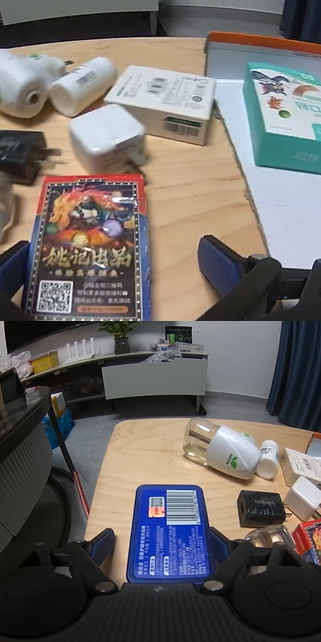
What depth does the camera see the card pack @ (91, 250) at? I'd say 122 millimetres.
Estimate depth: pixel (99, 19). Maybe 1334 millimetres.
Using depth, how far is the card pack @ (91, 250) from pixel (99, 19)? That's roughly 1429 millimetres.
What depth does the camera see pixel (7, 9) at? It's 898 millimetres away.
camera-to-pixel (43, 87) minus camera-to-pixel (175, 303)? Close to 87 millimetres.
